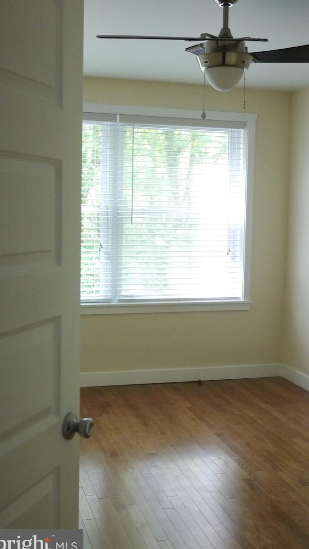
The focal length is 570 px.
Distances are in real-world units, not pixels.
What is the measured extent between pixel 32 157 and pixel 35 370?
0.48 metres

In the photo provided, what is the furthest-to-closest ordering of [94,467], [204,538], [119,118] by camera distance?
[119,118]
[94,467]
[204,538]

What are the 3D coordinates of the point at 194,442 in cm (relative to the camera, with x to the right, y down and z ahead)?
(27, 115, 388)

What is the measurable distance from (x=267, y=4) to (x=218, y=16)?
32cm

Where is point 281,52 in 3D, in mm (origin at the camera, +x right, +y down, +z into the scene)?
(607, -1066, 2715)

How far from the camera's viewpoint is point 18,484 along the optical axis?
122 cm

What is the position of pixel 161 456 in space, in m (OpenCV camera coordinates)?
(0.04, 1.16, 3.63)

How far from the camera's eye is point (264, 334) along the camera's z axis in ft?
18.1

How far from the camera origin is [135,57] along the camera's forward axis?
4185mm

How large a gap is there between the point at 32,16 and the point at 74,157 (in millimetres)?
335

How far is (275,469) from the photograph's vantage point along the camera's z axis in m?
3.47

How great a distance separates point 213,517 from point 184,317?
99.2 inches

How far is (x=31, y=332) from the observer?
1264mm

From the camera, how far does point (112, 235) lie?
5.06 m

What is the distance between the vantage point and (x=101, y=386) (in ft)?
16.7

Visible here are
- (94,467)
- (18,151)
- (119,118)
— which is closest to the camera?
(18,151)

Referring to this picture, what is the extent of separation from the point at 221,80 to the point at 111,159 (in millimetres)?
2269

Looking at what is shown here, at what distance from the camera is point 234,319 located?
5.40 meters

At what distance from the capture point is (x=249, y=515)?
2.92 metres

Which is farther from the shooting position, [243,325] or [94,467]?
[243,325]

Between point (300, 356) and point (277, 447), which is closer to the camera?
point (277, 447)

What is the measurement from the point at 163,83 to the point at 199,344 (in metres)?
2.40

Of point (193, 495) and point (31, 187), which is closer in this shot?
point (31, 187)
